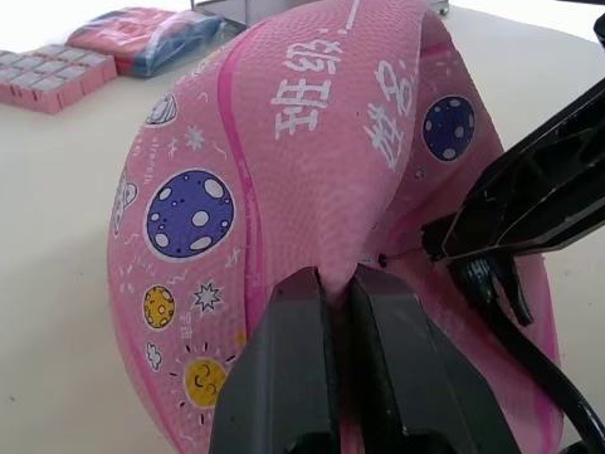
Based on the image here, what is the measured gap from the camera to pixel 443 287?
0.514 feet

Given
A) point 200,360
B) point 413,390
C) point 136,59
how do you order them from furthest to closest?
point 136,59
point 200,360
point 413,390

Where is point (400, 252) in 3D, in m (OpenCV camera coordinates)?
(0.033, 0.008, 0.168)

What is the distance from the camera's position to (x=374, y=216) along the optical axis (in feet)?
0.319

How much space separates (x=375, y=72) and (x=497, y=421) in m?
0.075

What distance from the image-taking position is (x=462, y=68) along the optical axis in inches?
6.51

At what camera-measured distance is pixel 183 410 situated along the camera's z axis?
12.0cm

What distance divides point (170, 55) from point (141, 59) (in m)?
0.043

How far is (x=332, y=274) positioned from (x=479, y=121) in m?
0.108

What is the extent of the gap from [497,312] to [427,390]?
0.097 metres

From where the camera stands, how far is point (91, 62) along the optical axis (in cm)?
46.6

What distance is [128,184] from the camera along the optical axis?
0.445 feet

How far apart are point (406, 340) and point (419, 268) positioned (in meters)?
0.093

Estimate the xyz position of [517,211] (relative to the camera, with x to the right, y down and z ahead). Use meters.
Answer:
(0.060, -0.004, 0.140)

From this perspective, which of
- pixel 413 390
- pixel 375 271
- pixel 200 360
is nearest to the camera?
pixel 413 390

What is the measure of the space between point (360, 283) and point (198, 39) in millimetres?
524

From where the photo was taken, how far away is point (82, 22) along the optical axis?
636mm

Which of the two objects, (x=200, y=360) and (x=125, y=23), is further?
(x=125, y=23)

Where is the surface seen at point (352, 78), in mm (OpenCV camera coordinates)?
(11, -32, 107)

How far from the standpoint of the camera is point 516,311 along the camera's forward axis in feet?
0.496

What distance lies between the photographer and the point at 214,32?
57.1cm

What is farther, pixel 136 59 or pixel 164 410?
pixel 136 59
